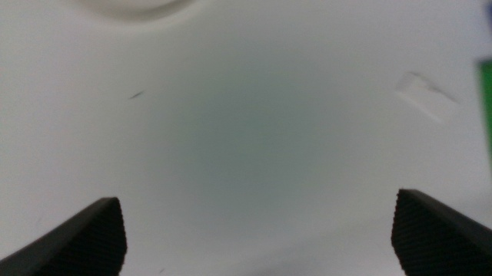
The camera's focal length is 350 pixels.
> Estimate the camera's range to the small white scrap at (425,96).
about 31 centimetres
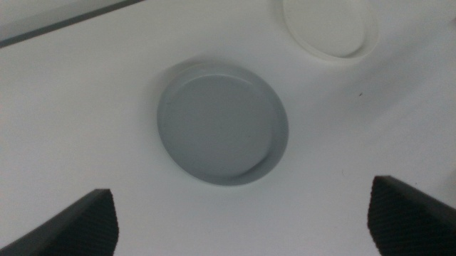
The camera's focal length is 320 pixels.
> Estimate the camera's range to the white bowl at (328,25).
about 58 centimetres
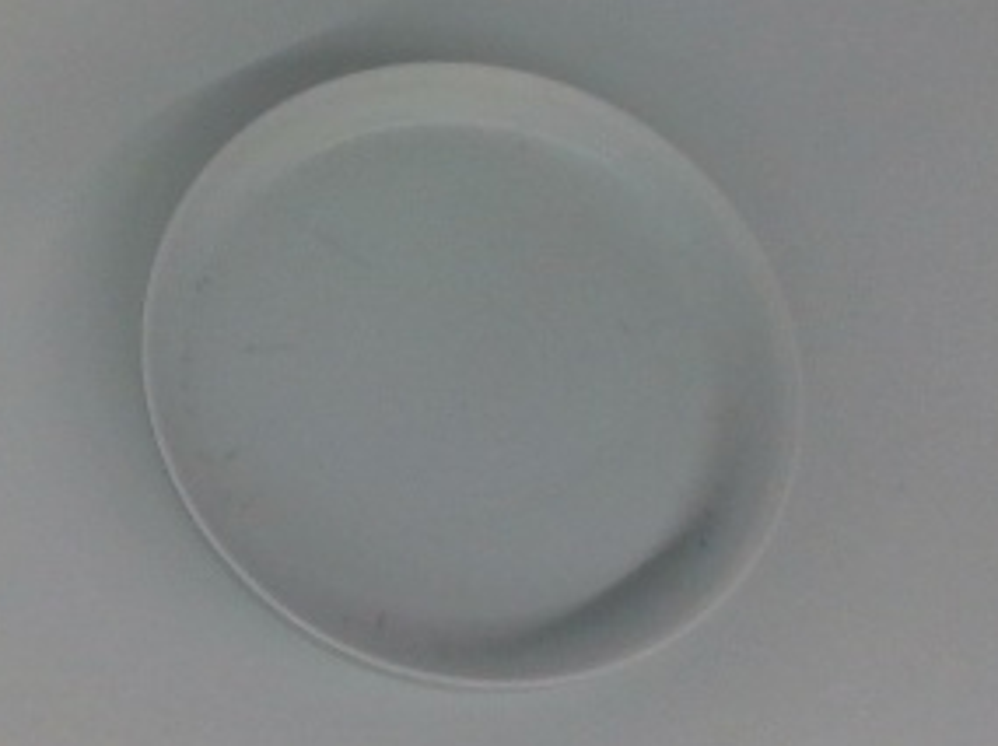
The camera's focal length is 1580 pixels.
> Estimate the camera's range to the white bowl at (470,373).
about 46 centimetres
